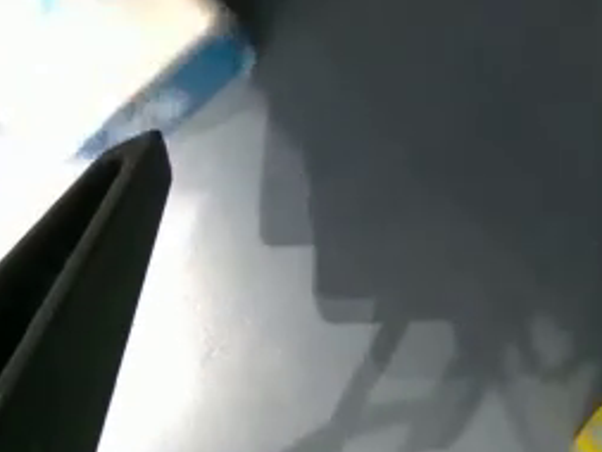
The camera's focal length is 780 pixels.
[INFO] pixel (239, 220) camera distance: 207 millimeters.
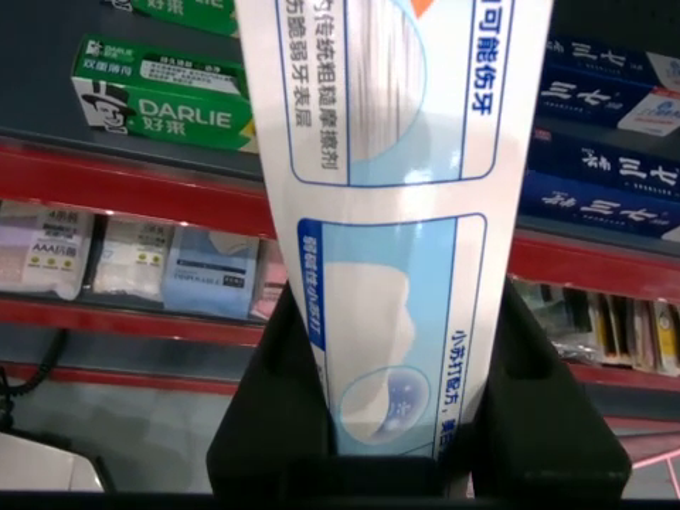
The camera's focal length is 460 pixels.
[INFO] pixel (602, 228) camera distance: 347 millimeters.
